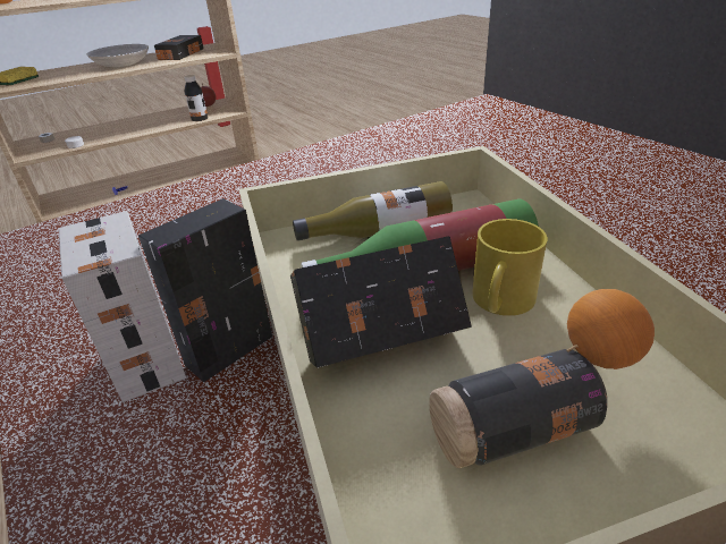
closer one (the bottle near (x=378, y=212), the jar near (x=517, y=407)) = jar
camera range to the point at (x=525, y=20) (mm) = 1141
closer to camera (the point at (x=677, y=490) vs the point at (x=629, y=387)) = point at (x=677, y=490)
distance from the box near (x=379, y=300) to the bottle near (x=378, y=212) (mm) = 241
line length the jar near (x=517, y=407) to the point at (x=629, y=387) (mm) = 166
distance from camera to the point at (x=102, y=524) (mm) = 411
farther item, the point at (x=616, y=251) vs the point at (x=643, y=329) = point at (x=616, y=251)
the point at (x=585, y=200) z distance from camera (mm) = 817
